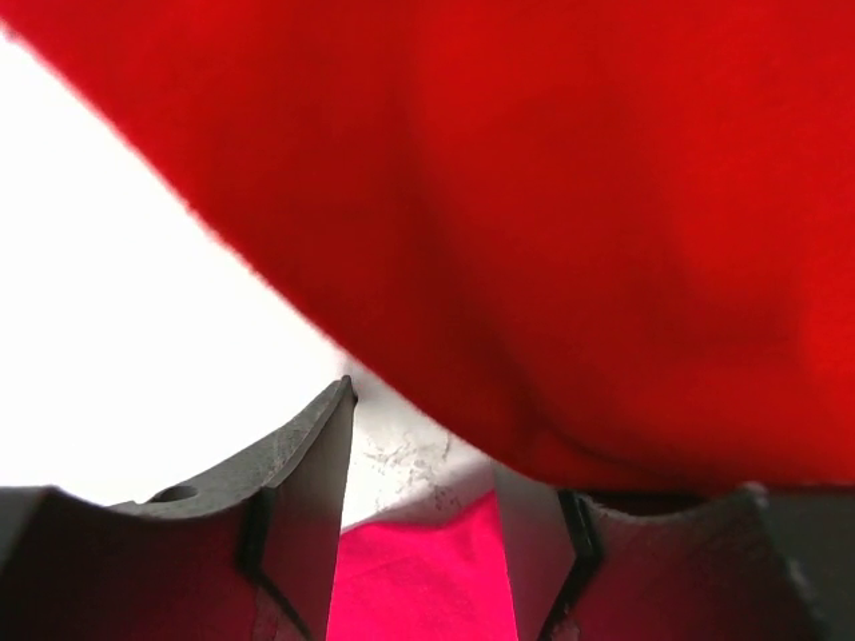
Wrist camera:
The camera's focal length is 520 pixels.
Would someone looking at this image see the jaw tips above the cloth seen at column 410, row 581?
yes

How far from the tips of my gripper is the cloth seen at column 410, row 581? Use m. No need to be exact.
0.07 m

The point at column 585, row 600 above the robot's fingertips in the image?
no

